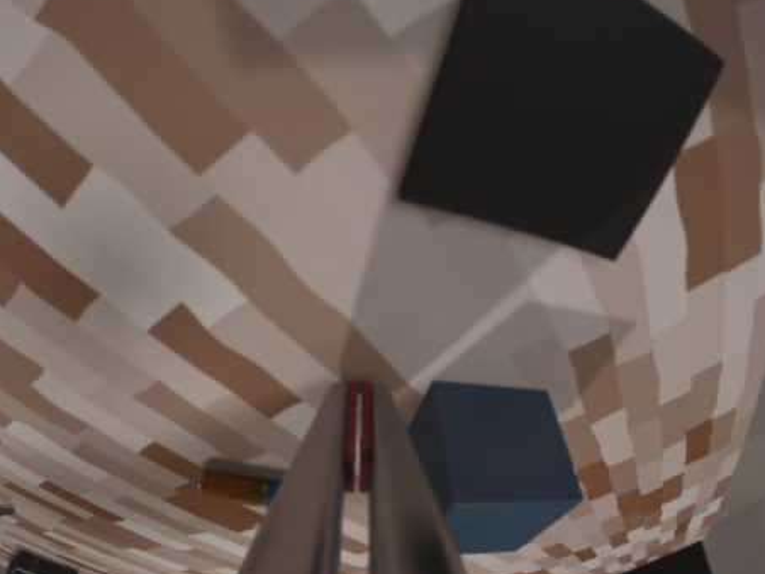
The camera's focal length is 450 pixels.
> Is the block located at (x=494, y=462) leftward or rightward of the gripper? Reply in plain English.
Confirmed: right.
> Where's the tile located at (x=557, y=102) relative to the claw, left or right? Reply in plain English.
The answer is right.
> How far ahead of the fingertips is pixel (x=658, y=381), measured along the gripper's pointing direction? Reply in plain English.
0.5 inches in the pointing direction.
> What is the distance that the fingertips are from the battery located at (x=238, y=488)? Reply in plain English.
It's 2.4 inches.
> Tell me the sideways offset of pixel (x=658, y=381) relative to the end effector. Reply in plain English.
Roughly 4.0 inches to the right.
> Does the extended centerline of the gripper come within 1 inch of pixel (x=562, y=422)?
no
